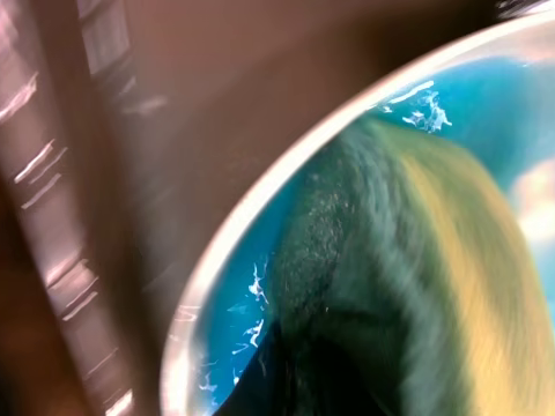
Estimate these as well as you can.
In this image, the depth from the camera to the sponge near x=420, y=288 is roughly 8.7 centimeters.
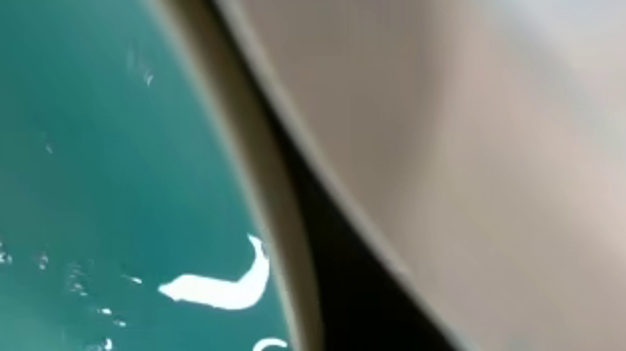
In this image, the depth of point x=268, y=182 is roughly 8.5 centimeters.
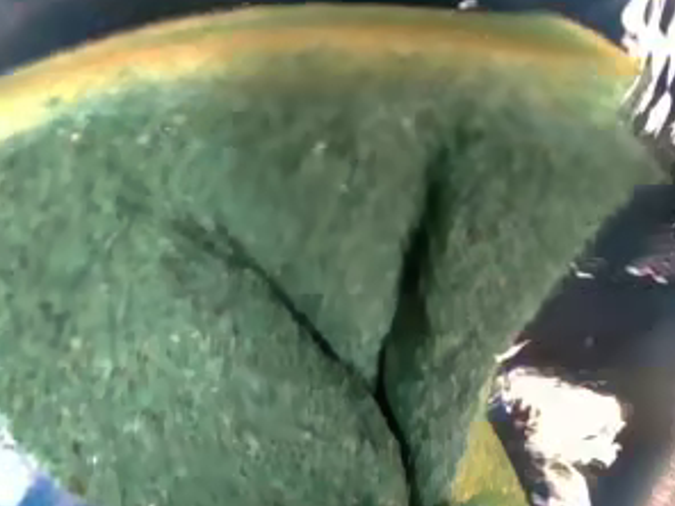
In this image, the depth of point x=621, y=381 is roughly 13.7 centimeters.
